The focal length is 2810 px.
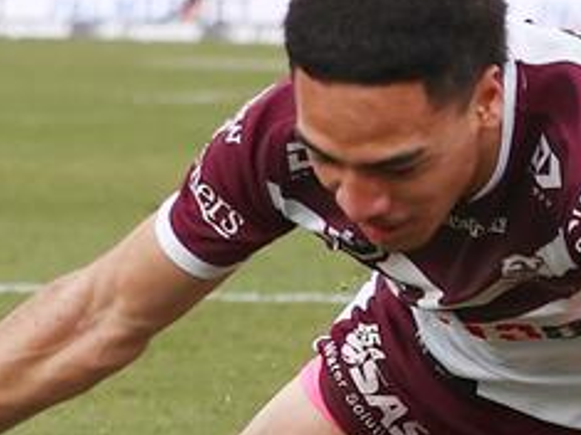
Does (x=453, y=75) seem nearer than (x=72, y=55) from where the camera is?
Yes

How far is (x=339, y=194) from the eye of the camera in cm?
360

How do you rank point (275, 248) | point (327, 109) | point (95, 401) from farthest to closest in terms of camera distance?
point (275, 248), point (95, 401), point (327, 109)

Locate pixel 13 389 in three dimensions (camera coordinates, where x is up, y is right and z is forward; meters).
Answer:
(-0.27, -0.43, 4.41)

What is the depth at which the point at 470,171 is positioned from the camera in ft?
12.2

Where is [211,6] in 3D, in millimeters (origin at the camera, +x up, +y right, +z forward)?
(2230, -833, 29813)

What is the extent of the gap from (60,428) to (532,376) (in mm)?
2560

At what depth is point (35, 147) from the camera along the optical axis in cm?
1561

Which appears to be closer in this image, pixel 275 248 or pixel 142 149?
pixel 275 248

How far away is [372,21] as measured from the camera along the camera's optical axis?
3495 mm

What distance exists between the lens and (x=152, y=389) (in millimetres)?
7408

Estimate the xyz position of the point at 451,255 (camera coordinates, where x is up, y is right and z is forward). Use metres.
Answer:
(-0.05, 0.23, 4.03)

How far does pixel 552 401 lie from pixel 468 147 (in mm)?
936

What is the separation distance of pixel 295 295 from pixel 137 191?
3.68 meters

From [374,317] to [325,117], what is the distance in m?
1.23

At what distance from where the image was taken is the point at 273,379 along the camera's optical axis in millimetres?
7561

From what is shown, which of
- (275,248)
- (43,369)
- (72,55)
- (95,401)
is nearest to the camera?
(43,369)

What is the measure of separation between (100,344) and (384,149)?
39.7 inches

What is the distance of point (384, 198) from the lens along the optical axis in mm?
3582

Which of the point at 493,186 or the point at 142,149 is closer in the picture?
the point at 493,186

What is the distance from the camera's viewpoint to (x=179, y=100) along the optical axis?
19.7 metres

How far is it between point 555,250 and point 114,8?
26.7 meters

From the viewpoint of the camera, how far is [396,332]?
15.2ft
